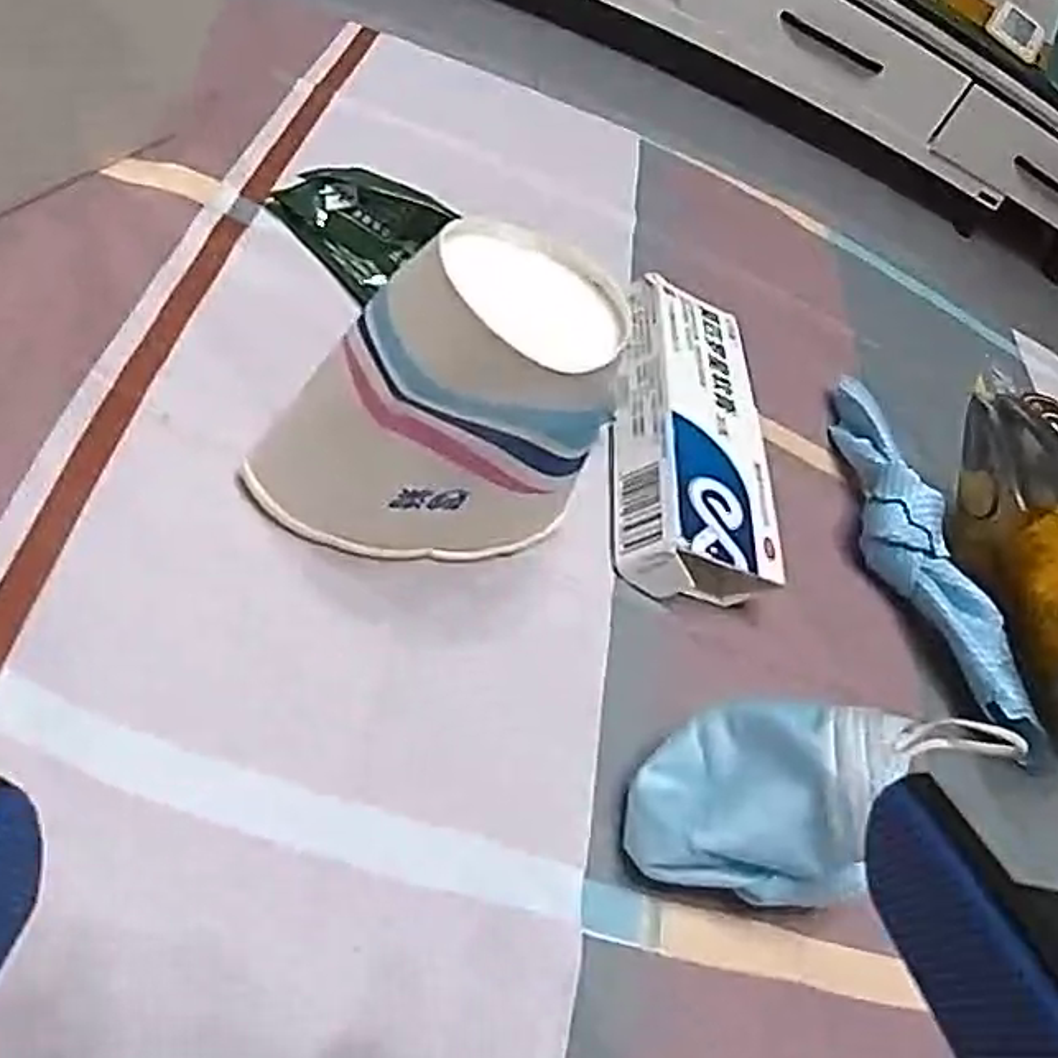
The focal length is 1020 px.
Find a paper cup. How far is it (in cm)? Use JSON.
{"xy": [445, 433], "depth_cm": 24.0}
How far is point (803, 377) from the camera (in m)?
0.423
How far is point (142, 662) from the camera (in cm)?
22.9
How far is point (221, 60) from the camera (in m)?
0.412
